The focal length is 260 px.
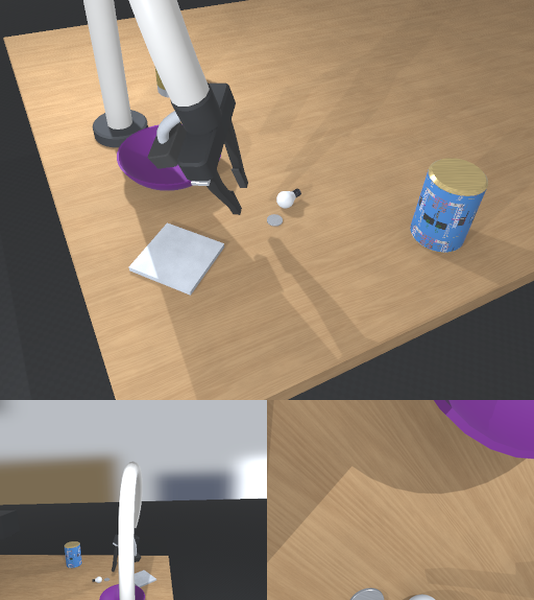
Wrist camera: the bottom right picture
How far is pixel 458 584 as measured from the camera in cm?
18.9

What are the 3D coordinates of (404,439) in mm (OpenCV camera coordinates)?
(2, -30, 129)

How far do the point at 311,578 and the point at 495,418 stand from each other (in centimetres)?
12.2

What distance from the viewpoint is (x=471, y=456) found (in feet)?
0.487

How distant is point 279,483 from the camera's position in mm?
114

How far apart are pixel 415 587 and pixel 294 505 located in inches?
3.84

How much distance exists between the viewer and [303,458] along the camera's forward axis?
0.114 meters

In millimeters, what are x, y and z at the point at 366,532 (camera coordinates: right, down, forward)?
(-19, 18, 142)

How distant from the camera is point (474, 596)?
20.1 cm

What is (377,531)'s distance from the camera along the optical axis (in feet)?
0.477

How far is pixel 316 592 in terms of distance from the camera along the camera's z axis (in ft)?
0.479

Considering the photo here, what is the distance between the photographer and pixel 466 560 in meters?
0.181

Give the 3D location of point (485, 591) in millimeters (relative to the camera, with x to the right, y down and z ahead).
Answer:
(62, 69, 203)

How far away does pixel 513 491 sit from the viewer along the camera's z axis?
0.562 ft
